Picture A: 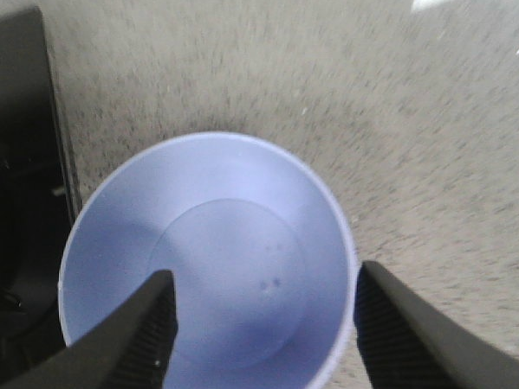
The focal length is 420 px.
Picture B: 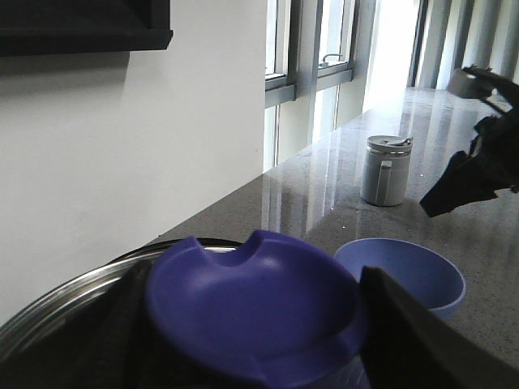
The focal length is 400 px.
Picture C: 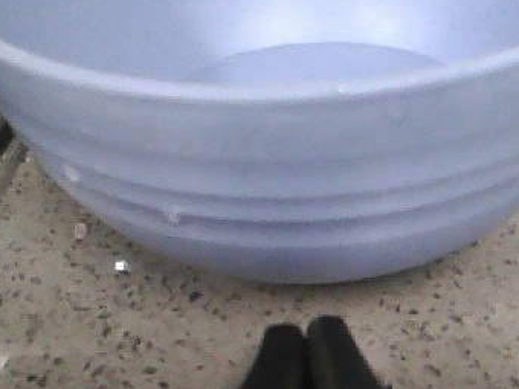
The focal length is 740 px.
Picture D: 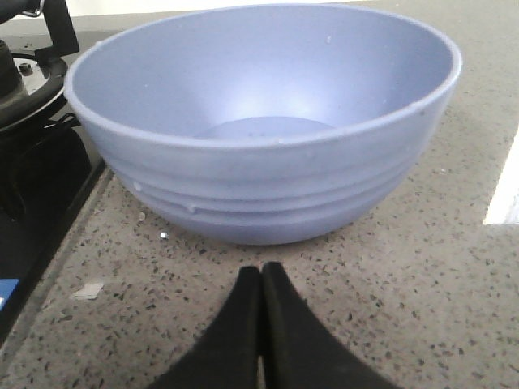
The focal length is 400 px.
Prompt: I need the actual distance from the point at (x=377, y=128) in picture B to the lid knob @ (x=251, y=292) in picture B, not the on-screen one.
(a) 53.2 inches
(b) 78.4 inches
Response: a

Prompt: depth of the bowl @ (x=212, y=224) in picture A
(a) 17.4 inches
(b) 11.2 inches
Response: b

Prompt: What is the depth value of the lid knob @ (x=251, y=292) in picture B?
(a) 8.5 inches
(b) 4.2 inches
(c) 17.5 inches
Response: b

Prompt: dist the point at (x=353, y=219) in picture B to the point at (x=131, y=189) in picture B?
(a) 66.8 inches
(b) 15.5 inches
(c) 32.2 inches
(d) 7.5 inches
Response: b

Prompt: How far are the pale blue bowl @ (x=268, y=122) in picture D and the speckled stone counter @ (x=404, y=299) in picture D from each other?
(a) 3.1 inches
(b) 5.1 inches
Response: b

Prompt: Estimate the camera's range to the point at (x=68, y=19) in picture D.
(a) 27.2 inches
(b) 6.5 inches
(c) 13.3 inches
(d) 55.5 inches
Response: c

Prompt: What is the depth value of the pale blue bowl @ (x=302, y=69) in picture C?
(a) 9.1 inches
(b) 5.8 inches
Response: a

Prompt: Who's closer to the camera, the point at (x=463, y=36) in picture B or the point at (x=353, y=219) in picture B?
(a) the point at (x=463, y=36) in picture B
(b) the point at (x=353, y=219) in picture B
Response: b

